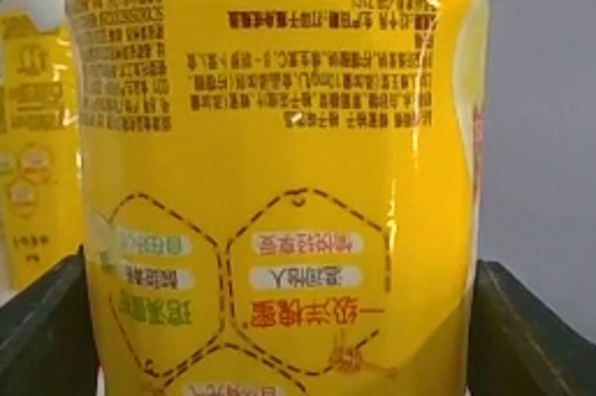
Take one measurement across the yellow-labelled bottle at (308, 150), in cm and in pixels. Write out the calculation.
Physical size ≈ 5.4 cm
Opposite edges: (82, 150), (478, 150)
Size in pixels = 478 - 82 = 396 px
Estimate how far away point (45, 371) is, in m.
0.112
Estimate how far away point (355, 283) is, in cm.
11.4
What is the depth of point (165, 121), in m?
0.112
